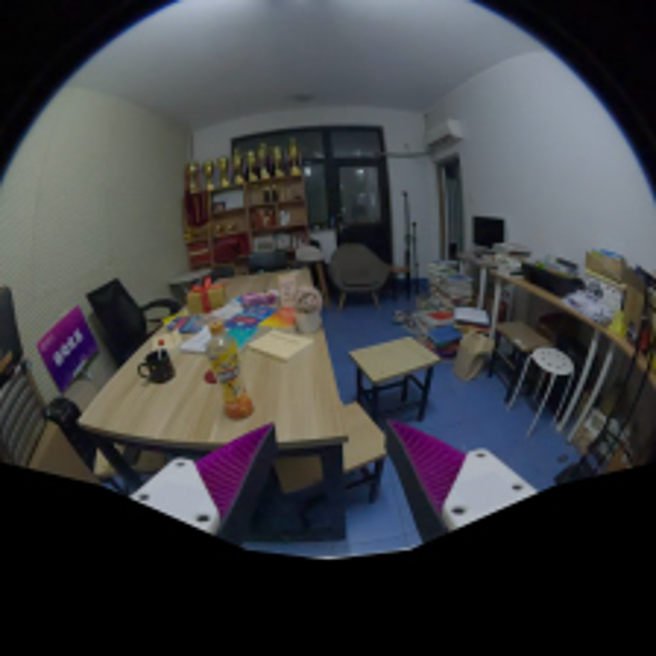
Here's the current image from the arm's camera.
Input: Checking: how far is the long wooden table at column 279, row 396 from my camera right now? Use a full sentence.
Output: From where the picture was taken, the long wooden table at column 279, row 396 is about 0.62 m away.
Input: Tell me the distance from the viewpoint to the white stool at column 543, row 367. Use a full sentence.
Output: The depth of the white stool at column 543, row 367 is 1.01 m.
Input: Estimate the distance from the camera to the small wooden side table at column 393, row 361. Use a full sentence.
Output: The small wooden side table at column 393, row 361 sits 1.28 m from the camera.
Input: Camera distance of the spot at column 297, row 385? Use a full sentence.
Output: In this image, the depth of the spot at column 297, row 385 is roughly 0.66 m.
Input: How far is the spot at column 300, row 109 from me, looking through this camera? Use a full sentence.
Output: From the lens, the spot at column 300, row 109 is about 2.82 m away.
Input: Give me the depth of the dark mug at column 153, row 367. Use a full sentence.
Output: The photo places the dark mug at column 153, row 367 at a depth of 0.64 m.
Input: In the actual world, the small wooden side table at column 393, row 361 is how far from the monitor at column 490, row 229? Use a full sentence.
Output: The distance of the small wooden side table at column 393, row 361 from the monitor at column 490, row 229 is about 2.09 m.
